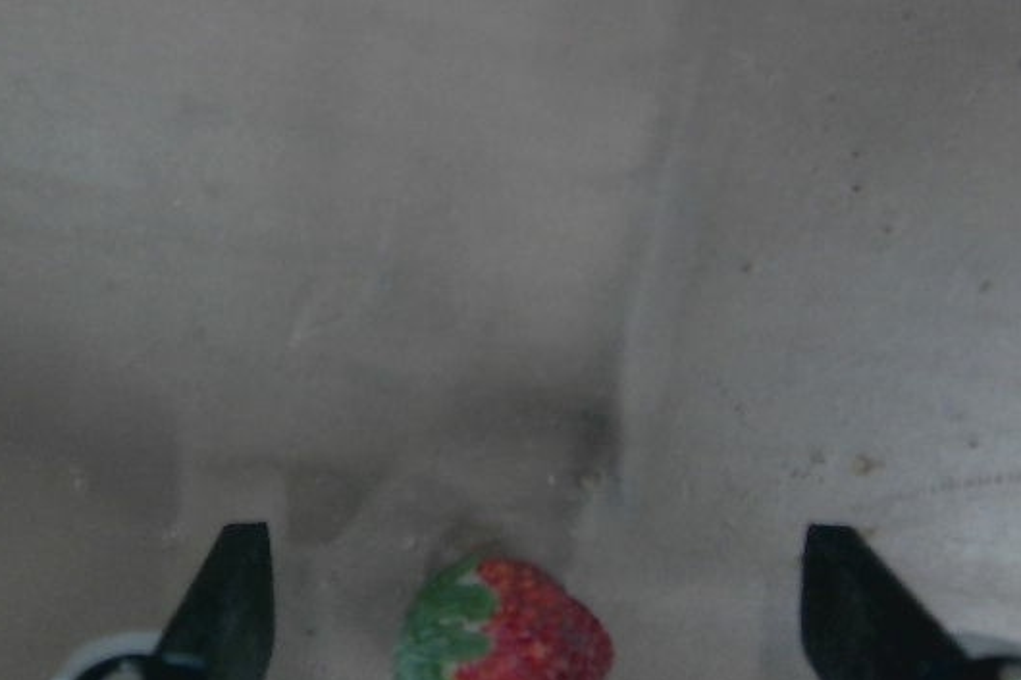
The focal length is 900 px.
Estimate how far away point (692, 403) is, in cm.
16.3
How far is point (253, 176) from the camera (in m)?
0.15
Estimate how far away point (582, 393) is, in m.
0.16
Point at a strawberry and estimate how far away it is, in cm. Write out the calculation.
Pixel: (501, 646)
Opposite edges: (401, 639), (609, 639)
Apparent size = 609 − 401 = 208 px
Actual size ≈ 3.7 cm
Distance from the camera = focal length × actual size ÷ apparent size = 900 × 3.7 ÷ 208 = 16.0 cm
